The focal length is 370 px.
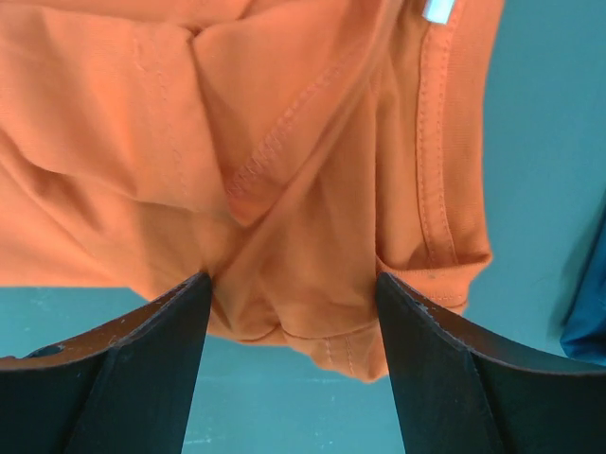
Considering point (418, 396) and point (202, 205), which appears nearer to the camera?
point (418, 396)

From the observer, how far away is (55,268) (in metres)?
0.14

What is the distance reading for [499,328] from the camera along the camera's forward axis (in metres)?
0.19

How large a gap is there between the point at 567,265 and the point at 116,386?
200 mm

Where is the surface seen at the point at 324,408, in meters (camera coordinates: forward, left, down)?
(0.187, -0.011, 0.090)

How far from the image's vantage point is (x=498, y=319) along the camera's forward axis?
0.18 m

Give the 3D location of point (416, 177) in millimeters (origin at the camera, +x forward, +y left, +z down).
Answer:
(147, -45, -21)

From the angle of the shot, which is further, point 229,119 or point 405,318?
point 229,119

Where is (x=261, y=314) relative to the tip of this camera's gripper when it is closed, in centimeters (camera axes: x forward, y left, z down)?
(0.3, 1.3, 1.4)

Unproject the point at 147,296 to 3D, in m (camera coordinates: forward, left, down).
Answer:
(0.146, 0.062, 0.026)

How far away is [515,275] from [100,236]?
0.18 meters

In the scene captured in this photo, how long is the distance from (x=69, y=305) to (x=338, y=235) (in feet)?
0.39

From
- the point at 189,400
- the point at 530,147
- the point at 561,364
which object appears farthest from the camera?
the point at 530,147

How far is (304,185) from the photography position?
13.7 cm

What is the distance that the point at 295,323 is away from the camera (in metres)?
0.15

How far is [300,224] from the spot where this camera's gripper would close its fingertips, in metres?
0.02

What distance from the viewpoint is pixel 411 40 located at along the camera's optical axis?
135mm

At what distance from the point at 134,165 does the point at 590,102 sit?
7.48 inches

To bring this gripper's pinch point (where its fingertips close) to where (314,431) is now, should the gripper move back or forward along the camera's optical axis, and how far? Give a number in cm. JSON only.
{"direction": "forward", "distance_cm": 4.1}

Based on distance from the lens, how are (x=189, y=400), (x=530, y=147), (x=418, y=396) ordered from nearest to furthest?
(x=418, y=396), (x=189, y=400), (x=530, y=147)

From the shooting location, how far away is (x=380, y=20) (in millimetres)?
125

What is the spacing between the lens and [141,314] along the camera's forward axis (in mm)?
99

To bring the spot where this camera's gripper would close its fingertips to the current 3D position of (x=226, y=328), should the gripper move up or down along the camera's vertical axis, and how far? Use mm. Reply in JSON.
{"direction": "down", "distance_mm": 21}

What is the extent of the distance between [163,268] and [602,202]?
20.0 centimetres

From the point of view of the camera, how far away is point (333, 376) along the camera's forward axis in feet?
0.60

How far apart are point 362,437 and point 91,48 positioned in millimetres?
211
